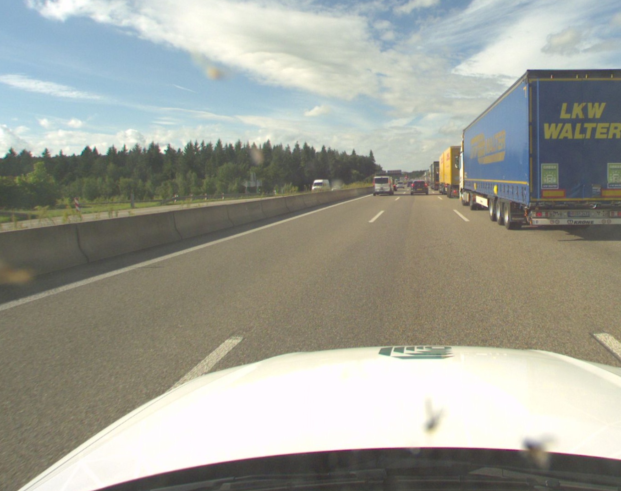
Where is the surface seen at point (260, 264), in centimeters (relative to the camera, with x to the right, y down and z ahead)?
(-84, 32, 889)

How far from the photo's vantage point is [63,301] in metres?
7.21

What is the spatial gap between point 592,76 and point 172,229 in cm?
1157

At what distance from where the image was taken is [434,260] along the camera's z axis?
8.23 metres

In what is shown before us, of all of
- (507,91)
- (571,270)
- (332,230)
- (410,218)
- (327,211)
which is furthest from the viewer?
(327,211)

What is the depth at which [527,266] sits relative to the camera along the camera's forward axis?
712 centimetres

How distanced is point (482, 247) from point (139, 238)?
27.1 feet

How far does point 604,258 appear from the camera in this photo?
288 inches

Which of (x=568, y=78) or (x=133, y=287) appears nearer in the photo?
(x=133, y=287)

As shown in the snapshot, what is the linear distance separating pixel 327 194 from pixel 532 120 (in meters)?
24.6

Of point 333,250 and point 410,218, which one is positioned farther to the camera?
point 410,218

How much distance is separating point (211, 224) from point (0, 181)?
1733 inches

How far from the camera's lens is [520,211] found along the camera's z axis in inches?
457

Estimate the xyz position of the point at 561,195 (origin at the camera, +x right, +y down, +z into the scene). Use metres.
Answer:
(5.77, -1.04, 9.23)

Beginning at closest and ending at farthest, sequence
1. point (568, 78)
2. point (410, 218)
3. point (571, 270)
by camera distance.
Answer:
point (571, 270), point (568, 78), point (410, 218)

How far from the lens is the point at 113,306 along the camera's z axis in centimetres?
678

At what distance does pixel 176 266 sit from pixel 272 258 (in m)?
1.73

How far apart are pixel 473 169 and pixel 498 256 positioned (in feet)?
38.9

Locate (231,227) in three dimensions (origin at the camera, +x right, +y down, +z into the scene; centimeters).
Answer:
(-260, -69, 1679)

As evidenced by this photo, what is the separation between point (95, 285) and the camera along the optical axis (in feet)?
27.2

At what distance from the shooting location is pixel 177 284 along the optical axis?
782cm

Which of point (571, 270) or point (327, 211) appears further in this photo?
point (327, 211)

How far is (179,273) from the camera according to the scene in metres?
8.65
